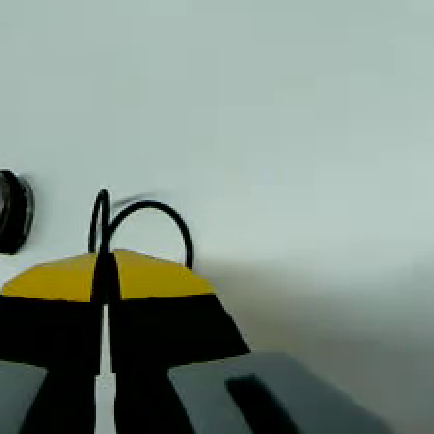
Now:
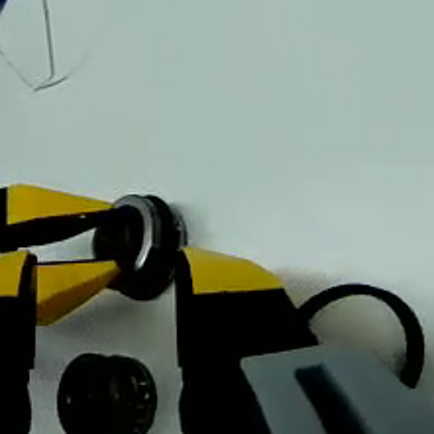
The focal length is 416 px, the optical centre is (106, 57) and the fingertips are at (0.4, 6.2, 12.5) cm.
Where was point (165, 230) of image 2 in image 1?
[11, 197]
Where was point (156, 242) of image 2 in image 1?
[6, 206]
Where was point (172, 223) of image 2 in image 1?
[19, 190]
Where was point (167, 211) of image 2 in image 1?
[16, 181]
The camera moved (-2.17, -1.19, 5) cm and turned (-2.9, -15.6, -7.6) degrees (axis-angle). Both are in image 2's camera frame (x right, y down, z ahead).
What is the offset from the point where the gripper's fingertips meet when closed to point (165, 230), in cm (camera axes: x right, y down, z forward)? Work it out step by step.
Same point in image 1: (11, 197)
Lens distortion: large, but it mostly cancels out here
Without the rotation = (11, 197) rotated by (2.9, 15.6, 7.6) degrees = (111, 164)
Shift in y = 164 - 230 = -66 px
Pixels from centre = 164 - 57 = 107 px
Depth = (focal length × move down - pixels from centre × move ahead) / shift = (416 × (-1.19) - 107 × 5) / (-66) = (-495.04 - 535) / (-66) = -1030.04 / (-66) = 15.6 cm
Right of the camera ≈ 2.4 cm
Down from the camera ≈ 7.0 cm
Offset = (right, down, depth) - fingertips = (2.4, 7.0, 15.6) - (0.4, 6.2, 12.5) = (2.0, 0.8, 3.1) cm
Would closing now pinch that exact spot? no
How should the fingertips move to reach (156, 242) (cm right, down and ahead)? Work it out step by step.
Same point in image 1: (6, 206)
Lens distortion: large, but it mostly cancels out here
Without the rotation = (6, 206) rotated by (2.9, 15.6, 7.6) degrees = (105, 172)
Shift in y = 172 - 242 = -70 px
Pixels from centre = 172 - 57 = 115 px
Depth = (focal length × move down - pixels from centre × move ahead) / shift = (416 × (-1.19) - 115 × 5) / (-70) = (-495.04 - 575) / (-70) = -1070.04 / (-70) = 15.3 cm
Right of the camera ≈ 2.0 cm
Down from the camera ≈ 7.3 cm
Offset = (right, down, depth) - fingertips = (2.0, 7.3, 15.3) - (0.4, 6.2, 12.5) = (1.6, 1.1, 2.8) cm
Would closing now pinch that exact spot? no
